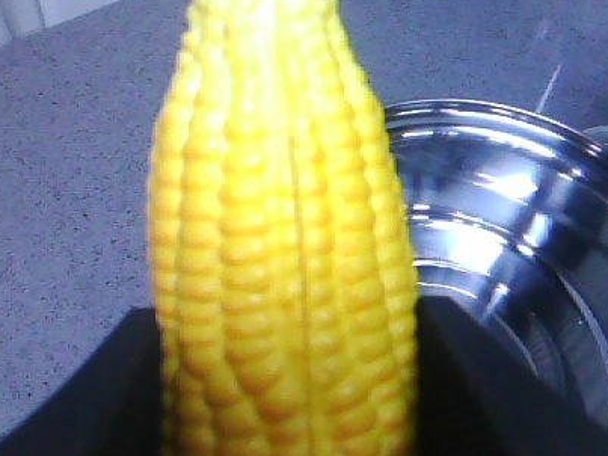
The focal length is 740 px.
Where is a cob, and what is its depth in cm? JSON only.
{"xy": [281, 257], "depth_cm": 9.7}
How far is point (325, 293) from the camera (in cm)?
9.7
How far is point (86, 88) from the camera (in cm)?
57.0
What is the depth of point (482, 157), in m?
0.410
